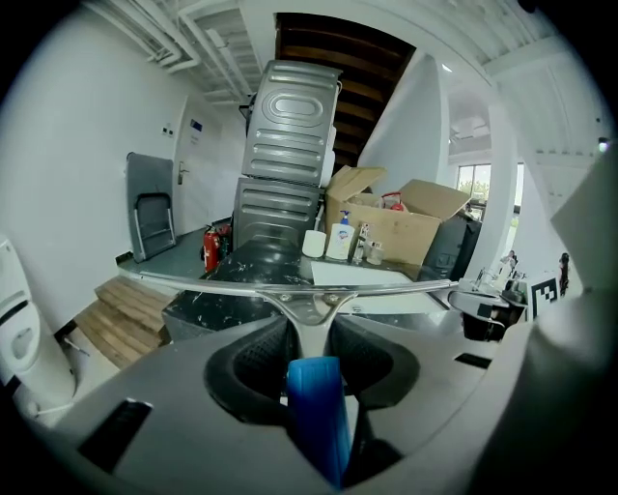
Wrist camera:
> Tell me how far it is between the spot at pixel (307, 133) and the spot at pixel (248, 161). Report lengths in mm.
384
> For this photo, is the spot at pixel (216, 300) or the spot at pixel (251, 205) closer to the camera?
spot at pixel (216, 300)
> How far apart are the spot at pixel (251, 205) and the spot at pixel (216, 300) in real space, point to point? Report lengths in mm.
716
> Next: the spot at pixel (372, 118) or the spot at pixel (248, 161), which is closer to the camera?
spot at pixel (248, 161)
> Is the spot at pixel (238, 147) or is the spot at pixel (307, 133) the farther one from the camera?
spot at pixel (238, 147)
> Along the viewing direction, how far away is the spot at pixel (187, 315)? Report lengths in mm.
195
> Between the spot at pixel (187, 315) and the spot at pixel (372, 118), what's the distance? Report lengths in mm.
2397
